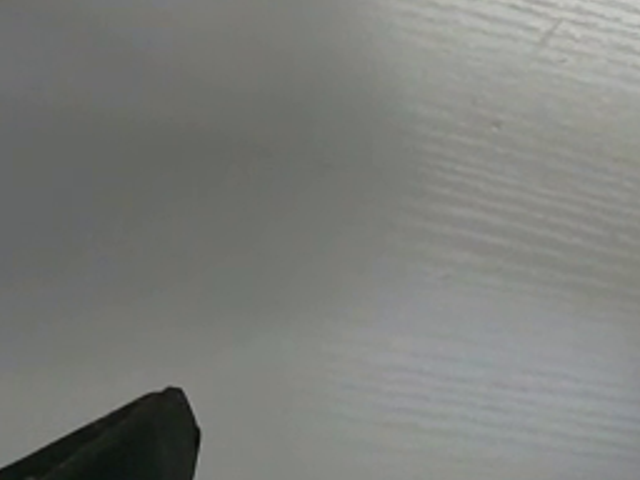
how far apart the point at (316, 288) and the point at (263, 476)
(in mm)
54

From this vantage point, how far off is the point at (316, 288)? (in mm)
241

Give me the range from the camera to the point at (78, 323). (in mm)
238

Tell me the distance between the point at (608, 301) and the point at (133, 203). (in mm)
121

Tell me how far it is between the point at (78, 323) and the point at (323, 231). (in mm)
60

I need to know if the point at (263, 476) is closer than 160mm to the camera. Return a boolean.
False

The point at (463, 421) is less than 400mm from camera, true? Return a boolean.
True

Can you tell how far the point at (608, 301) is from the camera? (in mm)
252

